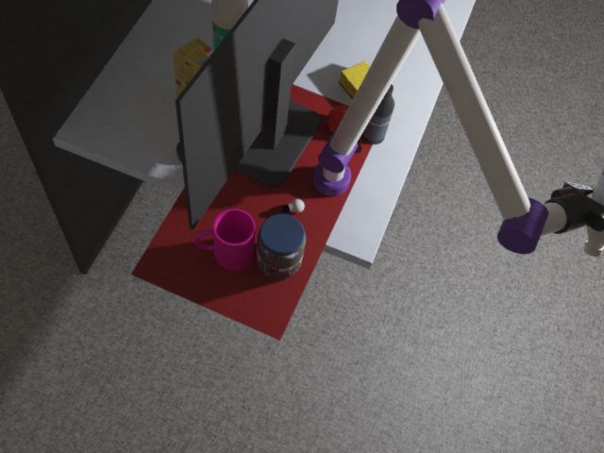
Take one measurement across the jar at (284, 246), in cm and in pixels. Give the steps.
Actual size: about 8.7 cm
Opposite edges: (257, 246), (304, 246)
Size in pixels = 304 - 257 = 47 px
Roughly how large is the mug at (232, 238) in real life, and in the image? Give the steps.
Actual size: about 10.3 cm
Opposite edges: (215, 256), (252, 219)
Size in pixels = sqrt((252 - 215)^2 + (256 - 219)^2) = 52 px
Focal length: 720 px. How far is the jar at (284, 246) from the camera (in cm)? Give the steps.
Depth = focal length * actual size / size in pixels = 720 * 8.7 / 47 = 133.3 cm
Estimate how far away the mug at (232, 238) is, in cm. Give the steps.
Depth = focal length * actual size / size in pixels = 720 * 10.3 / 52 = 142.6 cm
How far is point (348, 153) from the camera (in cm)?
139.3
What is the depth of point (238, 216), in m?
1.363
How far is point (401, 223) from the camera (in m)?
2.305
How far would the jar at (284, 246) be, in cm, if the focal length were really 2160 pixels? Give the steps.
Depth = focal length * actual size / size in pixels = 2160 * 8.7 / 47 = 399.8 cm
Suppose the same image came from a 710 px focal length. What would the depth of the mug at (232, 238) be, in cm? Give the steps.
Depth = focal length * actual size / size in pixels = 710 * 10.3 / 52 = 140.6 cm
